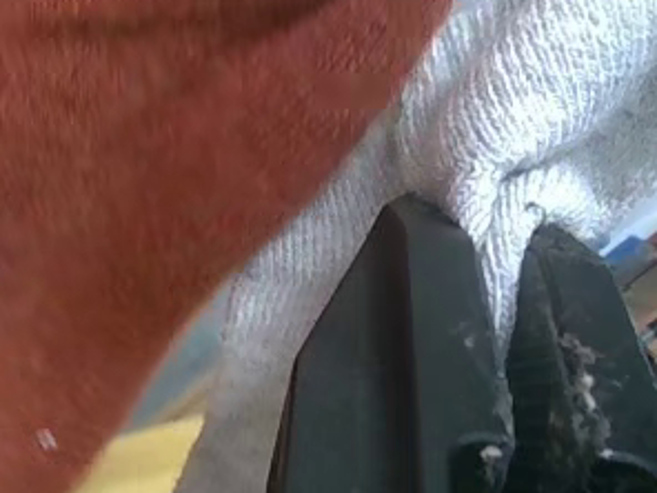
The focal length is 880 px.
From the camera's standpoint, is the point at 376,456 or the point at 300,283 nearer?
the point at 376,456

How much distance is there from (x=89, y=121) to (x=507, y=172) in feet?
0.147

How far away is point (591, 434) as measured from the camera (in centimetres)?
6.3

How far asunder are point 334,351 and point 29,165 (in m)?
0.045

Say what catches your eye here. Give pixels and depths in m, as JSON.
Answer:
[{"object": "red sock", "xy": [12, 92], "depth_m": 0.087}]

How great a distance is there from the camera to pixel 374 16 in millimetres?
90

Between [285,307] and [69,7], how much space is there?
40 millimetres

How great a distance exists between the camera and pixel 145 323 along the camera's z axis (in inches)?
4.82

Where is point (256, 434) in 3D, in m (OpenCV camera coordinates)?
(-0.008, 0.022, 0.103)

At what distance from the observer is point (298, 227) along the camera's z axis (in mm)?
107

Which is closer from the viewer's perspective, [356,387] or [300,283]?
[356,387]

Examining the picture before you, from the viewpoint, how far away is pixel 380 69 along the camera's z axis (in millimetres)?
95

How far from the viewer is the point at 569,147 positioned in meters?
0.088

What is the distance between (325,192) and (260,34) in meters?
0.022

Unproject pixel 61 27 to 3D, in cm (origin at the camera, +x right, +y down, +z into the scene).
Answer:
(-2.6, -2.1, 8.4)

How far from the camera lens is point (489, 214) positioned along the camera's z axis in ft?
0.267

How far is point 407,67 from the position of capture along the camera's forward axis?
0.096 metres
